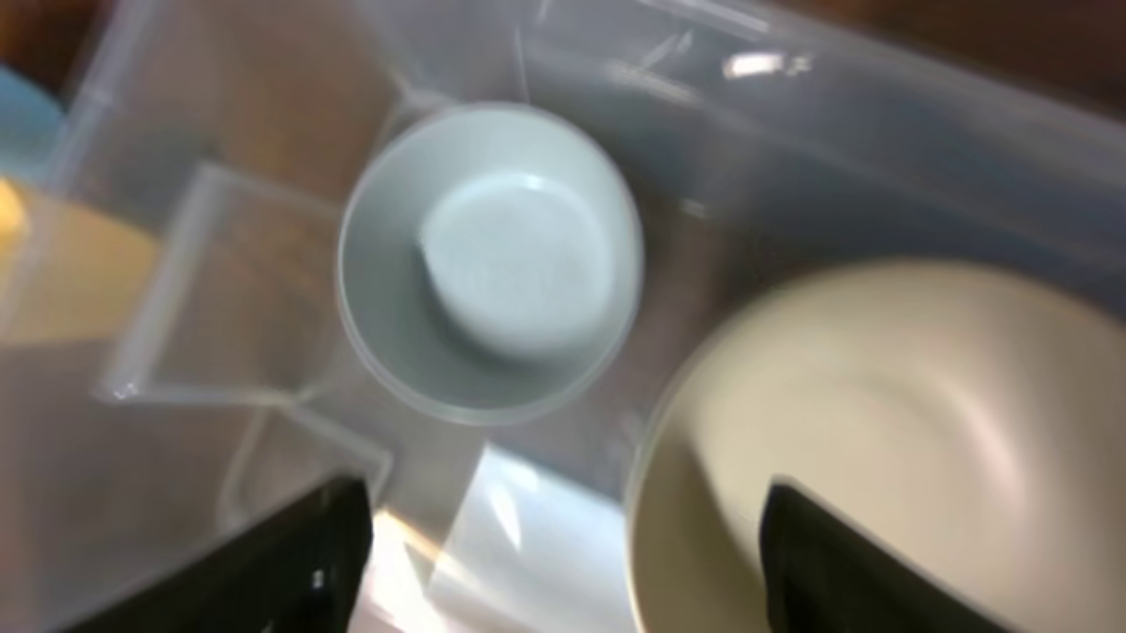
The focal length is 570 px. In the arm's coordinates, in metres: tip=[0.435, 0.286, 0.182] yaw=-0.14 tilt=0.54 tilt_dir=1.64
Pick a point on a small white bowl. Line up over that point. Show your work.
Small white bowl: pixel (489, 254)
Going straight down, the gripper lands at: (606, 423)
Offset right in the image ≈ -0.055 m
Offset up in the image ≈ 0.082 m
Image right, in the arm's axes = (cos(yaw), sin(yaw)) = (cos(-0.14), sin(-0.14)) = (0.990, -0.140)
Image up, in the arm's axes = (-sin(yaw), cos(yaw)) = (0.140, 0.990)
Move = offset right × image right + offset up × image up = -0.055 × (0.990, -0.140) + 0.082 × (0.140, 0.990) = (-0.043, 0.089) m
Goal = tip + move = (0.435, 0.286) + (-0.043, 0.089) = (0.392, 0.375) m
Length of the move = √((-0.043)² + 0.089²) = 0.099 m
Lined up to begin with (within 0.02 m)? 0.099 ≥ 0.02, so no
